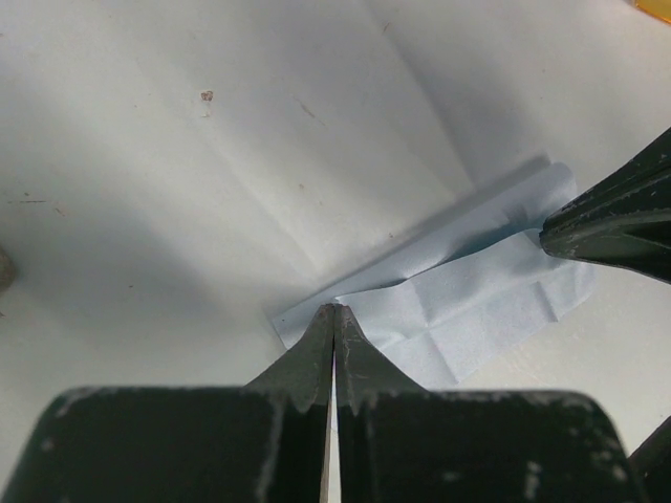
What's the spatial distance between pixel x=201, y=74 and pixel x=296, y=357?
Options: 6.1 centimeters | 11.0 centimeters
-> 11.0 centimeters
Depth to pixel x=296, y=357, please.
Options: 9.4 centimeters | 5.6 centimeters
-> 9.4 centimeters
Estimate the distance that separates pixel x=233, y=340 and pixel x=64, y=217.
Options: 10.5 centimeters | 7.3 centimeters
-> 7.3 centimeters
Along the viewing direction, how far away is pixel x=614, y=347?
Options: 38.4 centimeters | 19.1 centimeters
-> 19.1 centimeters
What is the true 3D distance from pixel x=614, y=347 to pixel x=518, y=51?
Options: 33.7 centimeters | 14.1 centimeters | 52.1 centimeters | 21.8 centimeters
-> 14.1 centimeters
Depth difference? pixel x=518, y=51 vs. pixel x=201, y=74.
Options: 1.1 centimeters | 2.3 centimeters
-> 2.3 centimeters
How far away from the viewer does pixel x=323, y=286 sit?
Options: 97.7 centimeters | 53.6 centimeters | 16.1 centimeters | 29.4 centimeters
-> 16.1 centimeters
